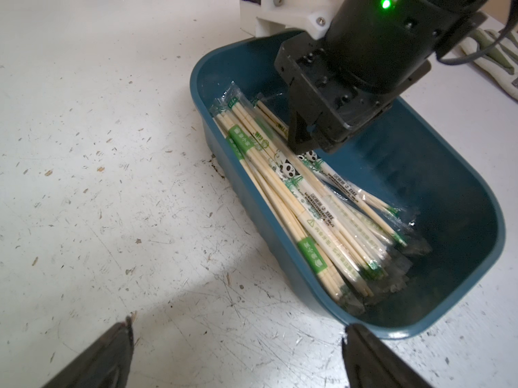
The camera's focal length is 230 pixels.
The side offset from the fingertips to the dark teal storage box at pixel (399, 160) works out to 6.2 inches right.
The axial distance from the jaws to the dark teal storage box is 6.2 inches.
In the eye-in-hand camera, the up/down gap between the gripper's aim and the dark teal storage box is 0.8 inches up.
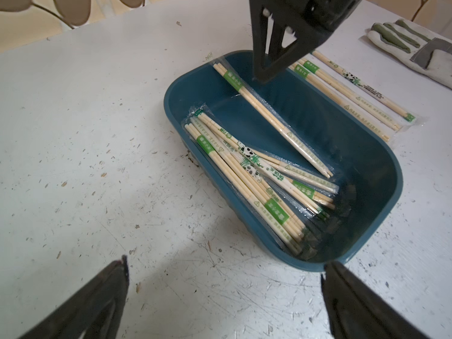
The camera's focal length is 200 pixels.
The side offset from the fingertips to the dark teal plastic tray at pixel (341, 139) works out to 5.4 inches right.
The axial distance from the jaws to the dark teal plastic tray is 6.4 inches.
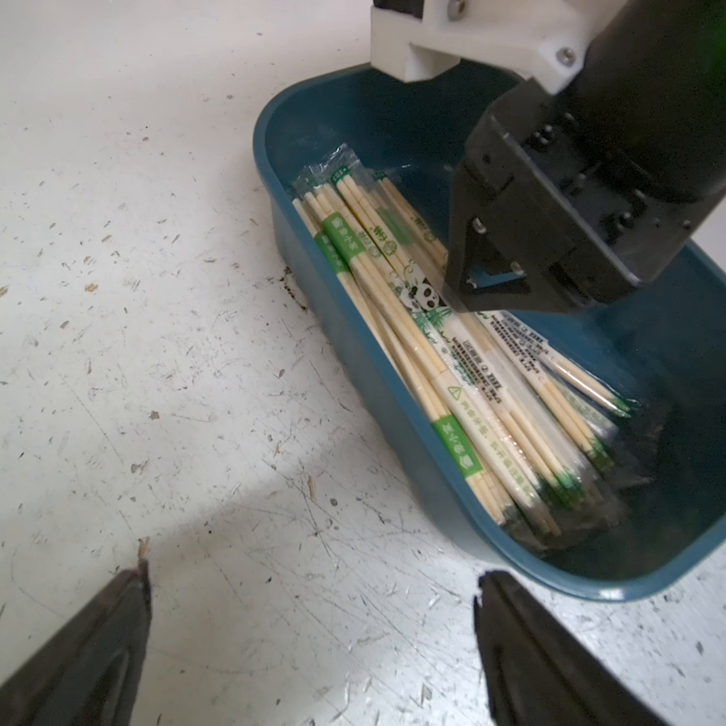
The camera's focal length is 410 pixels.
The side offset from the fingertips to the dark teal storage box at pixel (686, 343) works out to 7.2 inches right.
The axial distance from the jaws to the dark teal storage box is 4.7 inches.
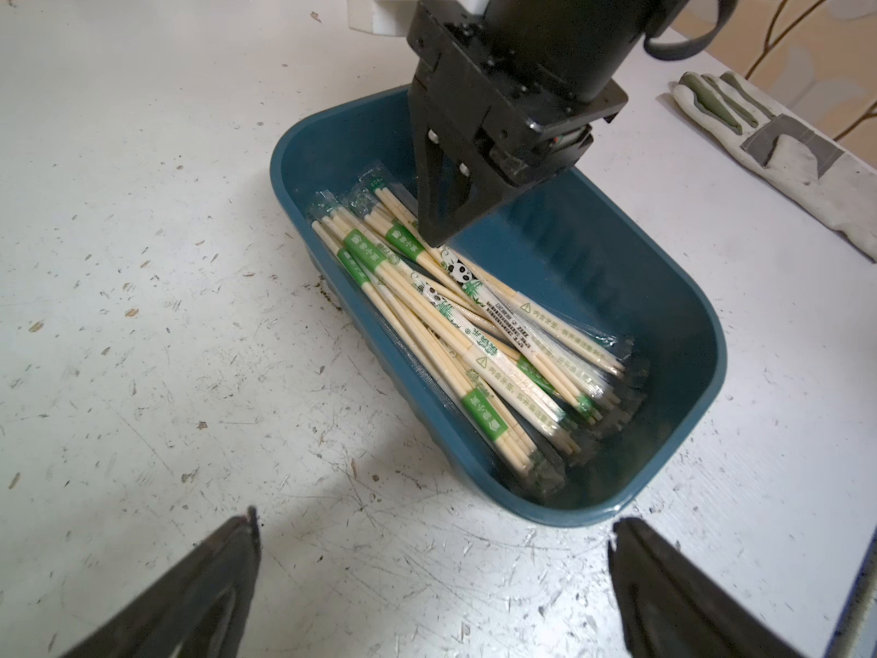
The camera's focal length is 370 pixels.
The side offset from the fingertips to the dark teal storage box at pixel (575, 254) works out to 3.8 inches right.
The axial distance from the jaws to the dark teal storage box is 7.5 inches.
